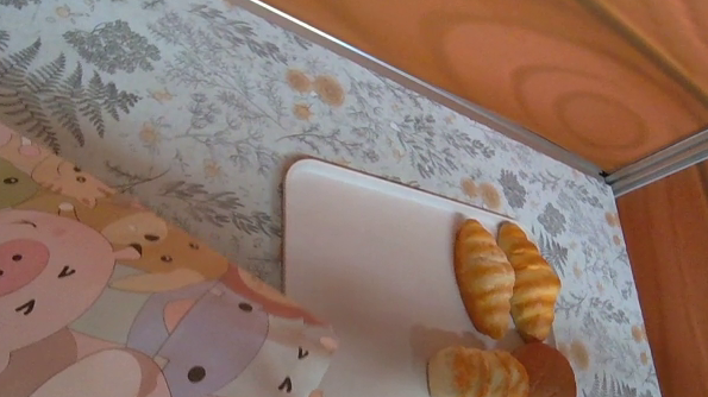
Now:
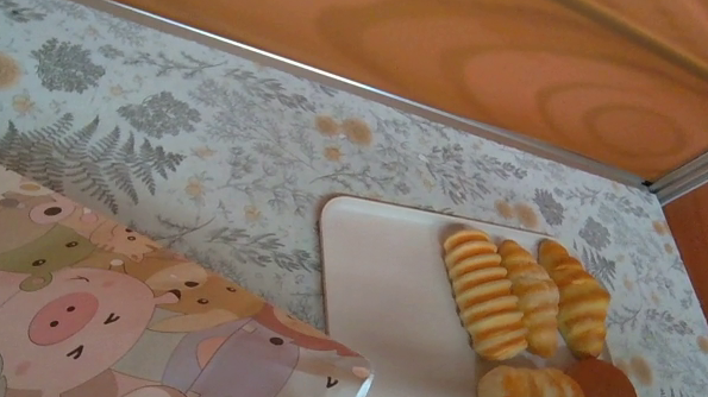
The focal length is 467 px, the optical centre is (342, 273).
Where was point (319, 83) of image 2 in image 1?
[293, 33]
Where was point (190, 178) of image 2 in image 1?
[145, 123]
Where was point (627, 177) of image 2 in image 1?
[586, 166]
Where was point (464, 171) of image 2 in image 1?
[434, 145]
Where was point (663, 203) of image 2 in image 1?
[616, 195]
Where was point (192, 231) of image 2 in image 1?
[144, 181]
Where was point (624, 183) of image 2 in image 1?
[583, 172]
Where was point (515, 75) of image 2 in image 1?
[495, 50]
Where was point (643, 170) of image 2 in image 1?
[602, 161]
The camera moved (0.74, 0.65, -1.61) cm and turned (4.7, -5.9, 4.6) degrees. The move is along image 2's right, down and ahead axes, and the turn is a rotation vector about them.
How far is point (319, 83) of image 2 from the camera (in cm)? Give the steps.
Match in image 1: (293, 33)
Lens distortion: small
Corrected for the turn = (293, 33) rotated by (-4.7, 5.9, -4.6) degrees = (325, 84)
Parallax in x = 325 - 319 = 6 px, too small to triangulate
Estimated depth ≈ 56.3 cm
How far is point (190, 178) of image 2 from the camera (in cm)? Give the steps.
Match in image 1: (145, 123)
Lens distortion: small
Corrected for the turn = (145, 123) rotated by (-4.7, 5.9, -4.6) degrees = (194, 182)
Parallax in x = 194 - 190 = 4 px, too small to triangulate
Estimated depth ≈ 43.1 cm
